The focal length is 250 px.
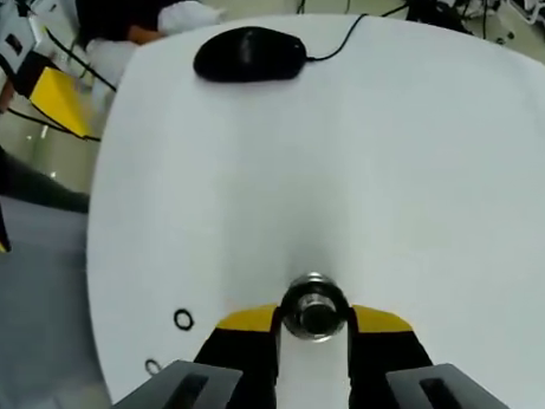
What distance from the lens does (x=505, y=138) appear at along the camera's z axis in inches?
6.66

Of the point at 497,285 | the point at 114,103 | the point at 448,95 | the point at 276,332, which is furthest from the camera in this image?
the point at 114,103

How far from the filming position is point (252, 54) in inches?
7.73

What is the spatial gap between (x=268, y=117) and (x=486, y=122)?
8.64 inches

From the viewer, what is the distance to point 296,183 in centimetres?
18.7

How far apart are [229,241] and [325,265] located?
0.072m

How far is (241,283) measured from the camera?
17.7 cm

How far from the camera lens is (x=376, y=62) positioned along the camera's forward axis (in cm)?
20.4

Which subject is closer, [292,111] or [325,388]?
[325,388]

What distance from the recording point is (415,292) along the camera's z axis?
0.516ft

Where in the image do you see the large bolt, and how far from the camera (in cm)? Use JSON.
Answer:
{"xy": [313, 306], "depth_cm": 11.1}

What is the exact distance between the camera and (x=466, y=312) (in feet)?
0.477

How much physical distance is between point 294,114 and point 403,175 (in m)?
0.103

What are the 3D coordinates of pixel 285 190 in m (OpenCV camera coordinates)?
(0.010, -0.010, 0.187)

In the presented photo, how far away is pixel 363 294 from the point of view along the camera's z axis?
0.163 m

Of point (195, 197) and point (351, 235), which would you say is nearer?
point (351, 235)

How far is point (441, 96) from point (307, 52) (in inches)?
5.52

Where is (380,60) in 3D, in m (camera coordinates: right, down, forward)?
(0.103, -0.144, 0.204)
